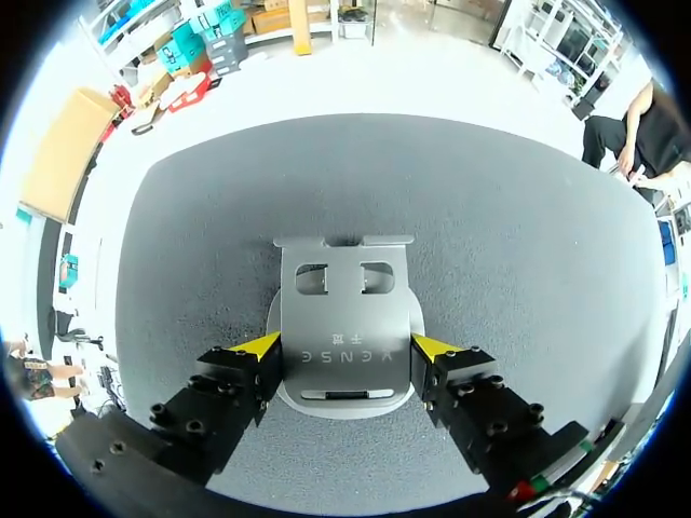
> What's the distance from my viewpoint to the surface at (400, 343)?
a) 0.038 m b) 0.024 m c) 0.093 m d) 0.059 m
c
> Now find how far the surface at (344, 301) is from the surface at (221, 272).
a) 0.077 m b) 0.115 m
a
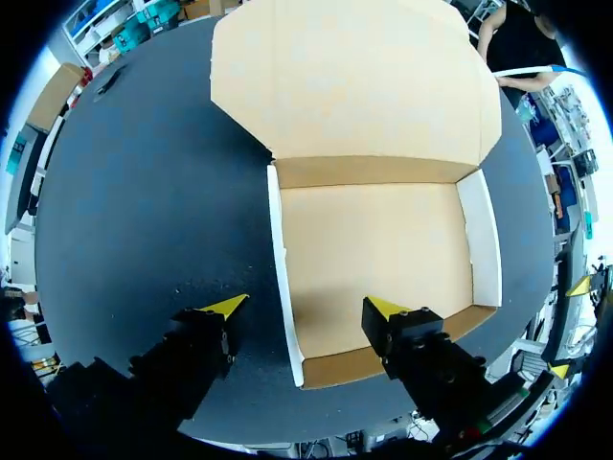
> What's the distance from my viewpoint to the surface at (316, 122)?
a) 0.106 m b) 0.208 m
a
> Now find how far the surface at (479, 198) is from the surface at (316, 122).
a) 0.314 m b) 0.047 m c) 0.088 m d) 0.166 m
d
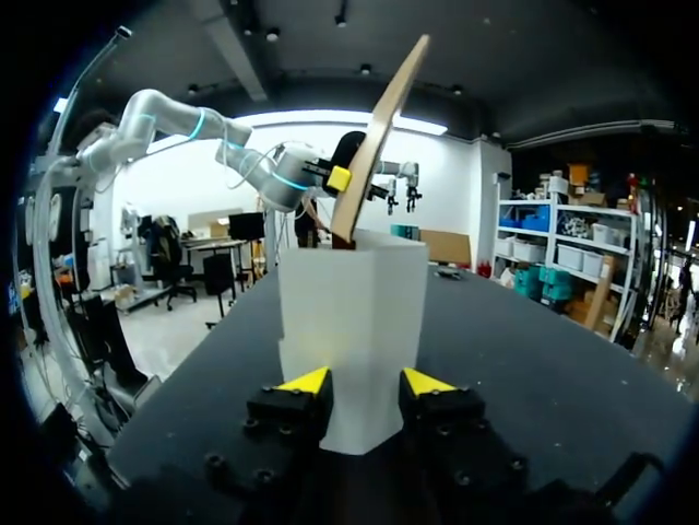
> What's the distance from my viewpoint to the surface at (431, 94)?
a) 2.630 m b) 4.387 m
a
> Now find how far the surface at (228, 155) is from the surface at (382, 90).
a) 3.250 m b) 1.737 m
a
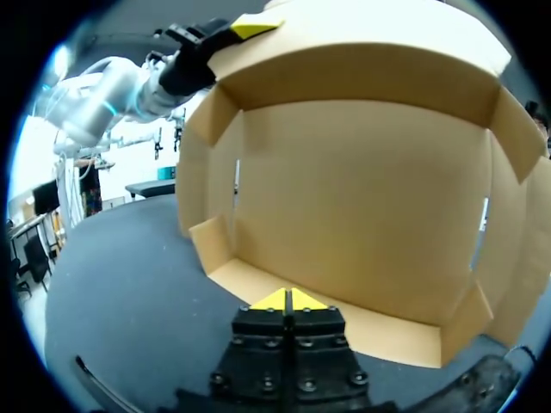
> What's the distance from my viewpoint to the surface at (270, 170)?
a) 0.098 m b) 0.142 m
b
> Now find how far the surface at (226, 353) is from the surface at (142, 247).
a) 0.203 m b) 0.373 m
a
